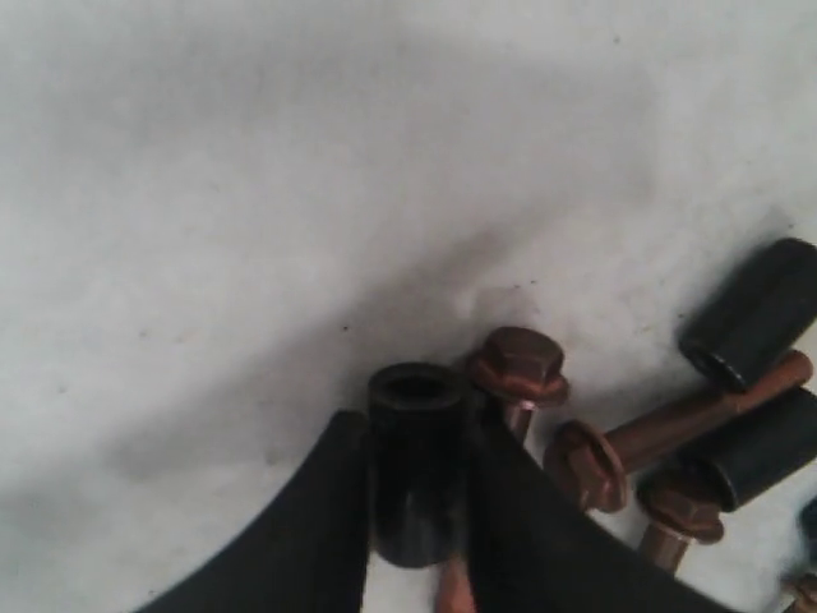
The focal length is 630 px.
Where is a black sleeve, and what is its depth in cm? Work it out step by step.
Location: (416, 491)
Edge pixels: (421, 363), (421, 567)
Apparent span = 567 − 363 = 204 px
True span ≈ 3.5 cm
Depth = focal length × true span ÷ apparent span = 630 × 3.5 ÷ 204 = 10.8 cm
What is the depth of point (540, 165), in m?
0.13
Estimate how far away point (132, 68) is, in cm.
9.9
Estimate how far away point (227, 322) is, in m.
0.12
